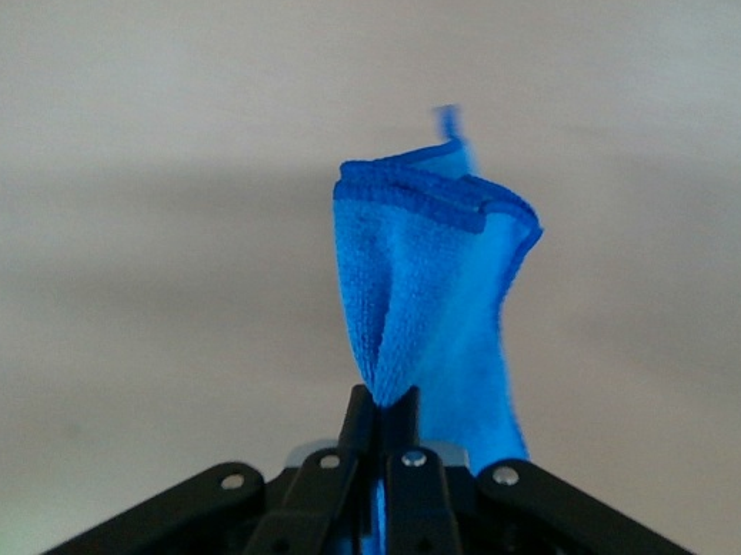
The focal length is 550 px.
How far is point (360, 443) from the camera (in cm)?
12.7
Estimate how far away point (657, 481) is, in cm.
40.7
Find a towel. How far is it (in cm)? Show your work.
Location: (436, 240)
Edges: (340, 289), (507, 289)
Span in the image = 507 - 340 = 167 px
Real span ~ 4.9 cm
Distance from the camera = focal length * real span / span in the image = 550 * 4.9 / 167 = 16.1 cm
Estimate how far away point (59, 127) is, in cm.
50.6
